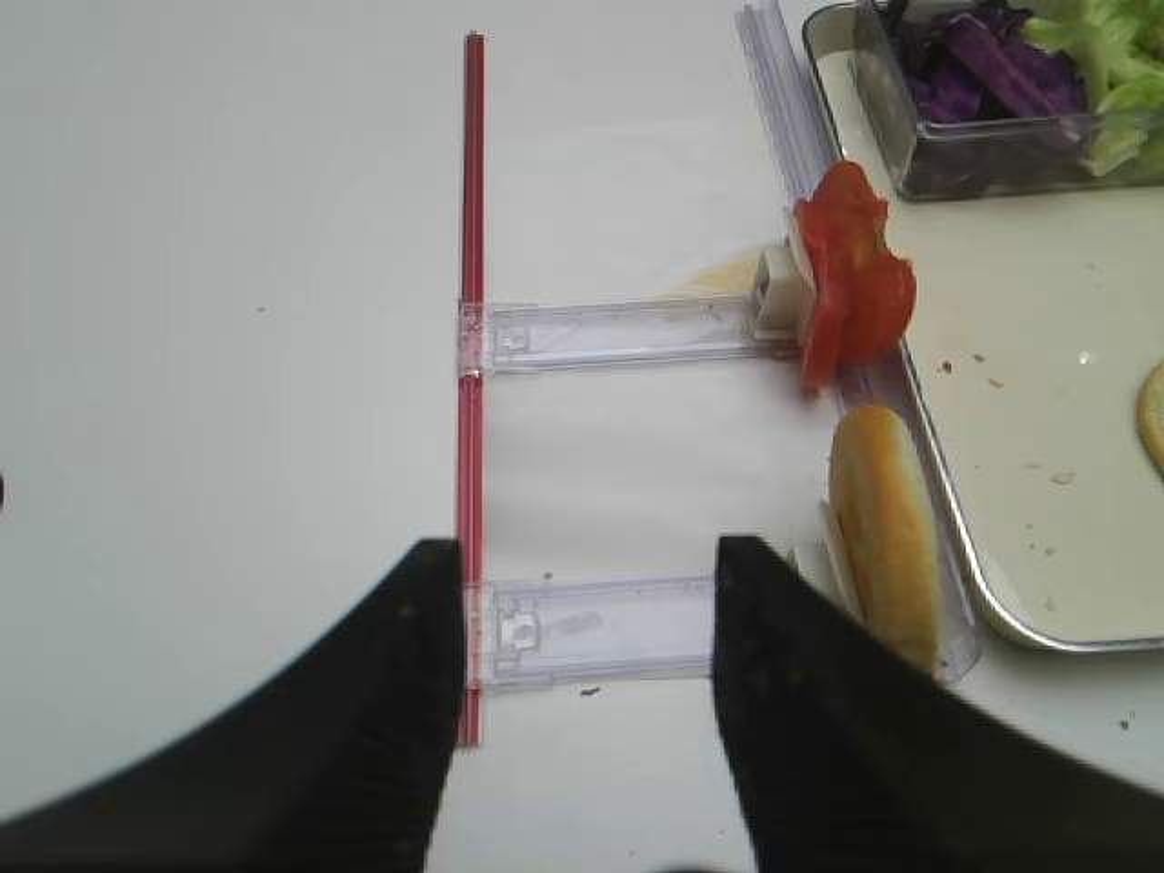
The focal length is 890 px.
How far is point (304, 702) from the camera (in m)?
0.077
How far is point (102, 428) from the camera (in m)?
0.389
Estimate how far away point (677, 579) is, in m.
0.344
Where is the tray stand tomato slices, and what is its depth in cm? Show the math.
Position in the image: (853, 273)
Opposite edges: (811, 277), (912, 272)
Size in pixels = sqrt((912 - 811)**2 + (277 - 272)**2) = 101 px
Physical size ~ 3.8 cm
Depth = focal length * physical size / size in pixels = 890 * 3.8 / 101 = 33.5 cm
